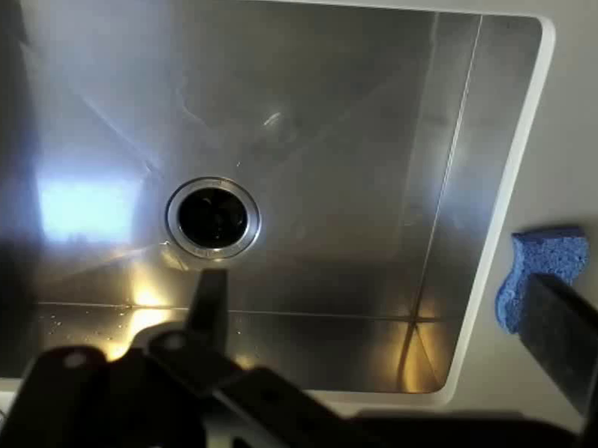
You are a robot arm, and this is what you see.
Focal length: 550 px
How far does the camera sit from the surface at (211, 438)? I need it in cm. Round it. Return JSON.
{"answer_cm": 10}
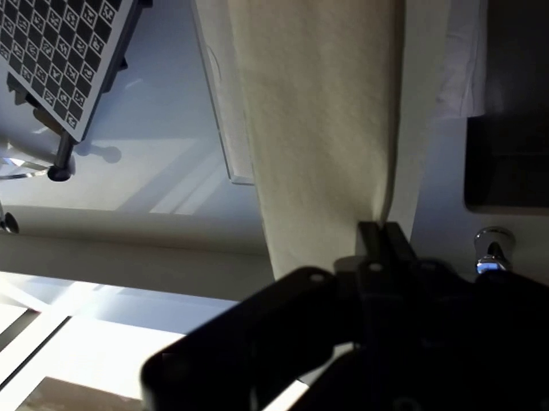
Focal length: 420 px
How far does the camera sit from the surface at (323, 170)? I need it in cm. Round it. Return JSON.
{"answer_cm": 19}
